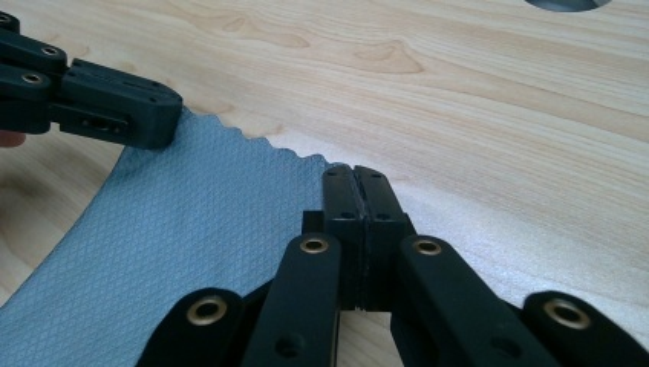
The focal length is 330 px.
**Give me the depth of the spot at pixel (475,175).**
13.5 cm

**Give me the depth of the spot at pixel (72,155).**
18.0 cm

**Give me the depth of the spot at pixel (270,196).**
12.9 cm

